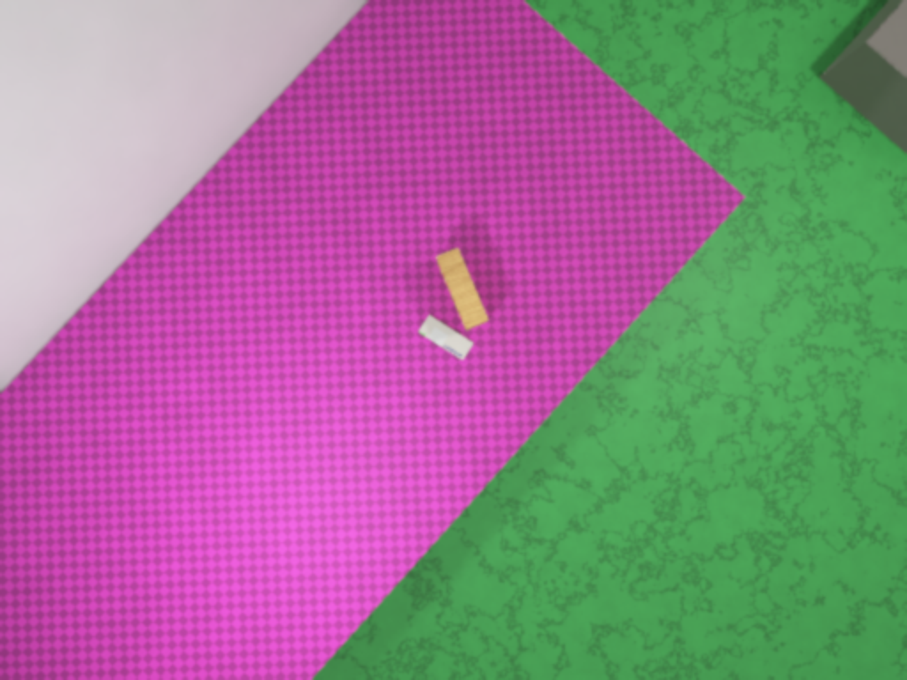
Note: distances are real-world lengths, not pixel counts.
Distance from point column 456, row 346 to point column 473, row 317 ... 7.7 centimeters
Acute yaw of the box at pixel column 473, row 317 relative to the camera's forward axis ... 21 deg
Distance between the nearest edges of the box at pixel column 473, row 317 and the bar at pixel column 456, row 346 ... 1.2 centimeters
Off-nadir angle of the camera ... 2 deg
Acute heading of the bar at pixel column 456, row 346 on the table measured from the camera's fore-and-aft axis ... 56 deg
